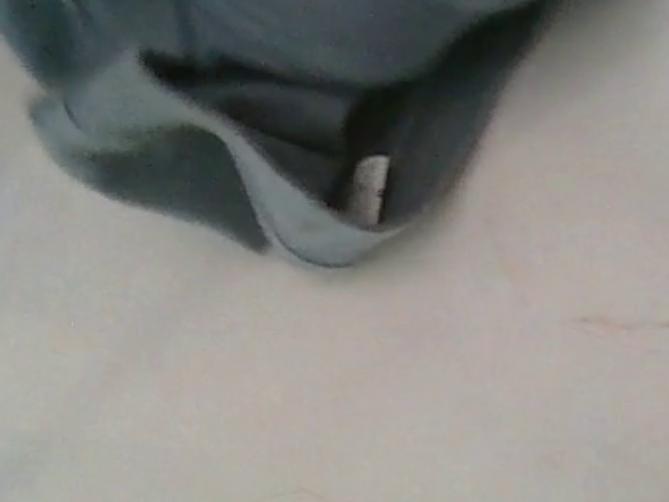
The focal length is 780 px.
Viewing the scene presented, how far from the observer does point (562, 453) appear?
0.18m

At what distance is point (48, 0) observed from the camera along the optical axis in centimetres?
22.4

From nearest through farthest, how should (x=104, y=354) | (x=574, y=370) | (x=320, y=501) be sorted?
(x=574, y=370)
(x=320, y=501)
(x=104, y=354)

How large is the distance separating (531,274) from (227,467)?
0.11m

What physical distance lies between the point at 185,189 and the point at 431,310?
0.08 m

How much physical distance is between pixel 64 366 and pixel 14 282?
4.8cm

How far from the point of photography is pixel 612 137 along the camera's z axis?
7.85 inches

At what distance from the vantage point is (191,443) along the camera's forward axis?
0.800ft

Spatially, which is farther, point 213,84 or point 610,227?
point 213,84

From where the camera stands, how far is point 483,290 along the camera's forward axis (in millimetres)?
206

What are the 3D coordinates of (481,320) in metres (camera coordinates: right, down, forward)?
(0.039, 0.018, 0.204)

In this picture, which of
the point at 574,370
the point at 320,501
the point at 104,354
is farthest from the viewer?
the point at 104,354

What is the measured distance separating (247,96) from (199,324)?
0.256 ft

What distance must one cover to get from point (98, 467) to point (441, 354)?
12.5 cm

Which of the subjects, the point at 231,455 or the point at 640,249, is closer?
the point at 640,249

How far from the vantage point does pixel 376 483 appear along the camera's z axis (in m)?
0.21

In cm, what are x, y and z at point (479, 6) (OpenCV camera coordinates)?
(3.7, -6.2, 19.7)

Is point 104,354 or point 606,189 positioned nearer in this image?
point 606,189

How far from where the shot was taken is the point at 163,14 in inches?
8.48

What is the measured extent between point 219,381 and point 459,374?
0.08 m

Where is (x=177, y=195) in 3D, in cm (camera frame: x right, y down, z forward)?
(-4.4, -1.6, 23.3)

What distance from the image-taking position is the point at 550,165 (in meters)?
0.21

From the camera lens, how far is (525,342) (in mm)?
195
